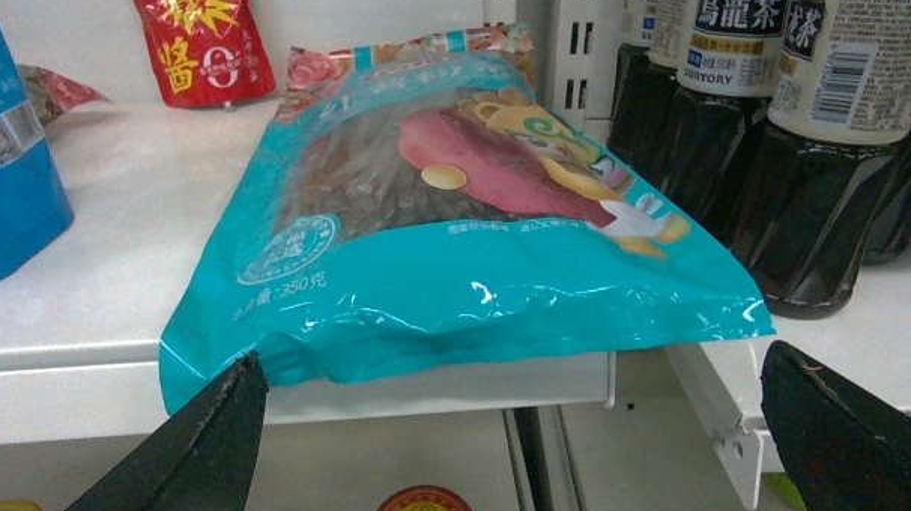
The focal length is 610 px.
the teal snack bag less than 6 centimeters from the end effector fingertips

No.

